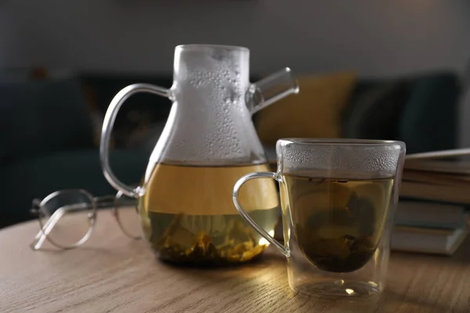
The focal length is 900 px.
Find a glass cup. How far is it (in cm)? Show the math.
Pixel: (334, 212)
Edges: (334, 140), (334, 296)
Apparent span = 296 - 140 = 156 px
Actual span: about 10.8 cm
Distance = focal length * actual span / apparent span = 900 * 10.8 / 156 = 62.3 cm
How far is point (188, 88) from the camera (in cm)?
69.0
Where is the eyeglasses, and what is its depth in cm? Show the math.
Pixel: (80, 217)
Edges: (39, 221), (137, 211)
Apparent span = sqrt((137 - 39)^2 + (221 - 211)^2) = 99 px
Actual span: about 9.0 cm
Distance = focal length * actual span / apparent span = 900 * 9.0 / 99 = 81.8 cm
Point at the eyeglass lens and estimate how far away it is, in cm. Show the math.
Pixel: (66, 217)
Edges: (52, 242), (82, 191)
Apparent span = sqrt((82 - 52)^2 + (242 - 191)^2) = 59 px
Actual span: about 5.5 cm
Distance = focal length * actual span / apparent span = 900 * 5.5 / 59 = 83.9 cm
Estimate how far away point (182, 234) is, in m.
0.67
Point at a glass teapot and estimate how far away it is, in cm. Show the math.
Pixel: (204, 159)
Edges: (193, 262), (217, 46)
Apparent span = sqrt((217 - 193)^2 + (262 - 46)^2) = 217 px
Actual span: about 16.5 cm
Distance = focal length * actual span / apparent span = 900 * 16.5 / 217 = 68.4 cm
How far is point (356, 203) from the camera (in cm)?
60.9
